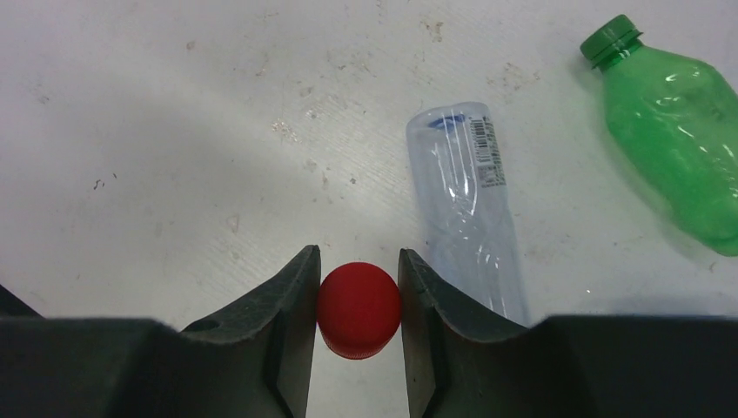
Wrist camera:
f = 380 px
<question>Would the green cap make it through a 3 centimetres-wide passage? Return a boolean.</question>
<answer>true</answer>
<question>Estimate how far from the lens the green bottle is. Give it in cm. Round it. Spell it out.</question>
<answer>twenty-two centimetres</answer>
